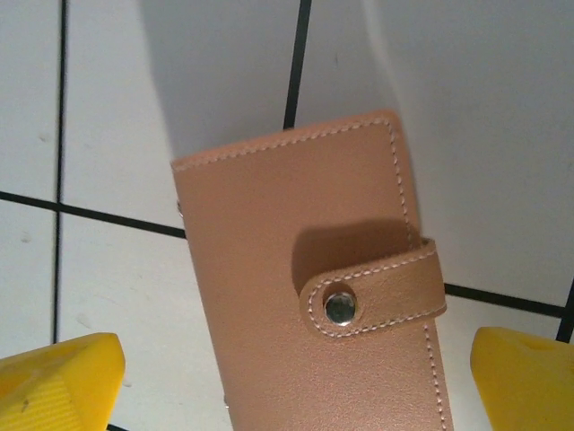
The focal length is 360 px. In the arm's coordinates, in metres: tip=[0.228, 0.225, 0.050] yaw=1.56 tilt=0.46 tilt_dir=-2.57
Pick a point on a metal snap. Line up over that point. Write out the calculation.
Metal snap: pixel (339, 304)
Going straight down, the gripper lands at: (307, 328)
Error right in the picture ~ 0.010 m
Error up in the picture ~ 0.009 m
Picture right, in the arm's axes = (cos(yaw), sin(yaw)) = (cos(1.56), sin(1.56)) = (0.011, 1.000)
Picture up, in the arm's axes = (-sin(yaw), cos(yaw)) = (-1.000, 0.011)
Move = error right * picture right + error up * picture up = 0.010 * (0.011, 1.000) + 0.009 * (-1.000, 0.011) = (-0.009, 0.010) m
New position = tip + move = (0.228, 0.225) + (-0.009, 0.010) = (0.219, 0.235) m
Distance to move = sqrt((-0.009)**2 + 0.010**2) = 0.013 m
Lined up already (within 0.02 m)? 0.013 < 0.02, so yes
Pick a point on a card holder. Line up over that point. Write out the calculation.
Card holder: pixel (317, 271)
Going straight down, the gripper lands at: (307, 328)
Error right in the picture ~ 0.004 m
Error up in the picture ~ 0.017 m
Picture right, in the arm's axes = (cos(yaw), sin(yaw)) = (cos(1.56), sin(1.56)) = (0.011, 1.000)
Picture up, in the arm's axes = (-sin(yaw), cos(yaw)) = (-1.000, 0.011)
Move = error right * picture right + error up * picture up = 0.004 * (0.011, 1.000) + 0.017 * (-1.000, 0.011) = (-0.017, 0.004) m
New position = tip + move = (0.228, 0.225) + (-0.017, 0.004) = (0.211, 0.229) m
Distance to move = sqrt((-0.017)**2 + 0.004**2) = 0.017 m
Lined up already (within 0.02 m)? 0.017 < 0.02, so yes
